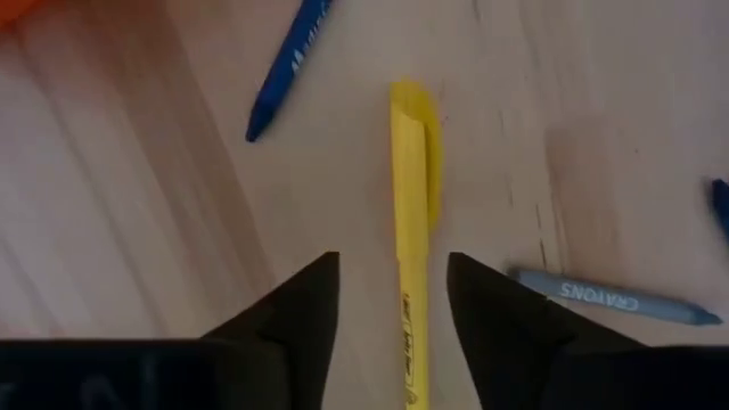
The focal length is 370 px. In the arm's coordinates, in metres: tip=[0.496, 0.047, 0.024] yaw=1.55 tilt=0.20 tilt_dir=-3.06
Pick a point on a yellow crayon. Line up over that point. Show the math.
Yellow crayon: pixel (411, 238)
Spot straight below the gripper: (397, 252)
Offset right in the picture ≈ 0.005 m
Offset up in the picture ≈ 0.005 m
Picture right, in the arm's axes = (cos(yaw), sin(yaw)) = (cos(1.55), sin(1.55)) = (0.021, 1.000)
Picture up, in the arm's axes = (-sin(yaw), cos(yaw)) = (-1.000, 0.021)
Move = offset right × picture right + offset up × picture up = 0.005 × (0.021, 1.000) + 0.005 × (-1.000, 0.021) = (-0.005, 0.005) m
Target = tip + move = (0.496, 0.047) + (-0.005, 0.005) = (0.491, 0.052) m
Distance to move = √((-0.005)² + 0.005²) = 0.007 m
Lined up before moving (within 0.02 m)? 0.007 < 0.02, so yes
